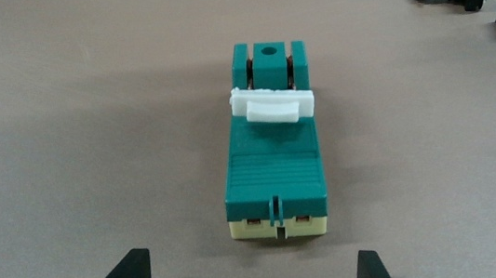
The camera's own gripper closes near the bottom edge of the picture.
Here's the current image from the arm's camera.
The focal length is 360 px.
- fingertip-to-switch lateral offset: Right: 0.4 inches.
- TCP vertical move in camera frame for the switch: Up.
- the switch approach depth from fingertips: 0.2 inches.
